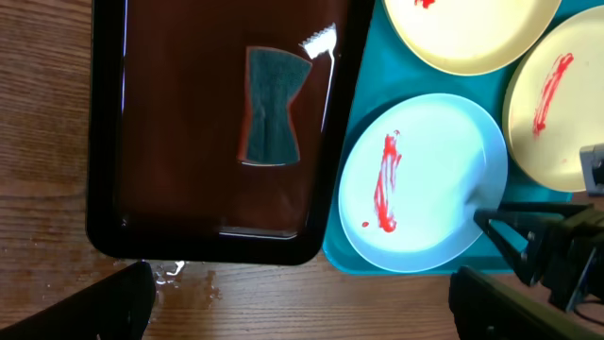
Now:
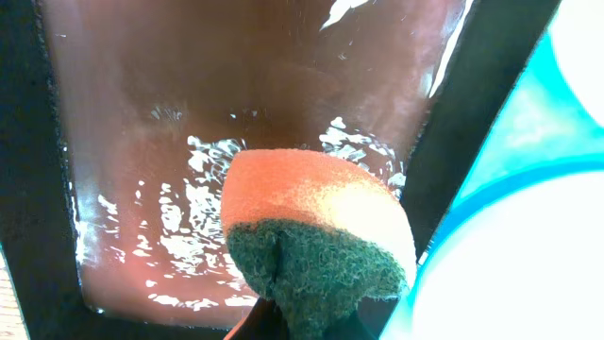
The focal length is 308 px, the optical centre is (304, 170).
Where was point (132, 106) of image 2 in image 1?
[168, 60]
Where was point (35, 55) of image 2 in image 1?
[115, 25]
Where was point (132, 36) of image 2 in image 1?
[174, 17]
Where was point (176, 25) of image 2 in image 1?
[200, 12]
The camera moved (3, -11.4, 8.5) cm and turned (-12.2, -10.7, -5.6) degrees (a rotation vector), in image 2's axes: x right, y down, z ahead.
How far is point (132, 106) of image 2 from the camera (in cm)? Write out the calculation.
Same point in image 1: (168, 60)
Lens distortion: small
With the camera's turn undone = (168, 60) rotated by (12.2, 10.7, 5.6) degrees = (236, -23)
Shift in y = -23 - 106 = -129 px
Pixels from centre = -23 - 170 = -193 px
Depth = (focal length * move down - pixels from centre * move ahead) / shift = (308 * (-11.4) - (-193) * 8.5) / (-129) = (-3511.2 - (-1640.5)) / (-129) = -1870.7 / (-129) = 14.5 cm
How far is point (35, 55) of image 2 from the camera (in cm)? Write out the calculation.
Same point in image 1: (115, 25)
Lens distortion: small
With the camera's turn undone = (115, 25) rotated by (12.2, 10.7, 5.6) degrees = (186, -63)
Shift in x = 186 - 35 = 151 px
Pixels from centre = 186 - 304 = -118 px
Depth = (focal length * move right - pixels from centre * move ahead) / shift = (308 * 3 - (-118) * 8.5) / 151 = (924 - (-1003)) / 151 = 1927 / 151 = 12.8 cm
